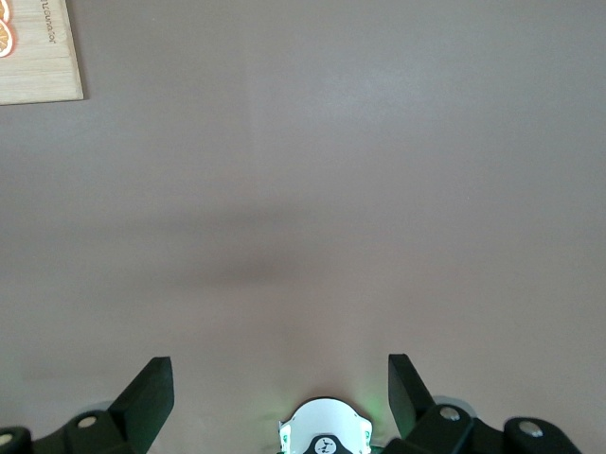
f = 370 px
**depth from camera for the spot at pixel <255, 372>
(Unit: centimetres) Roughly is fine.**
73

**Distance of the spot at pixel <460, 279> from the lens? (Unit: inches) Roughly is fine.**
27

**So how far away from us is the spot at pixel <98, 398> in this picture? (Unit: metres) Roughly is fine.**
0.75

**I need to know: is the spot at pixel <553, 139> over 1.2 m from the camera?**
no

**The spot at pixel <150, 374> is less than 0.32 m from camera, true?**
yes

